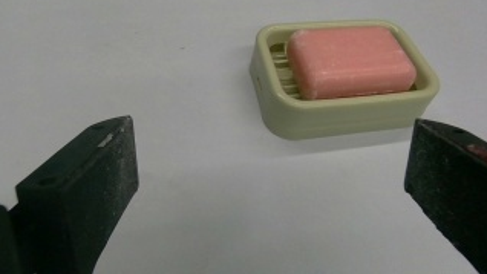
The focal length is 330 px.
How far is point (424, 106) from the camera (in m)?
0.23
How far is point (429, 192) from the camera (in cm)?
8.5
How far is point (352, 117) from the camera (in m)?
0.22
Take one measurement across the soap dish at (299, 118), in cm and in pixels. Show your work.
Real span ~ 12.6 cm
Edges: (254, 85), (429, 67)
Span in pixels = sqrt((429 - 254)**2 + (85 - 67)**2) = 176 px
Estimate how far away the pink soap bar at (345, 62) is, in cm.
21.8
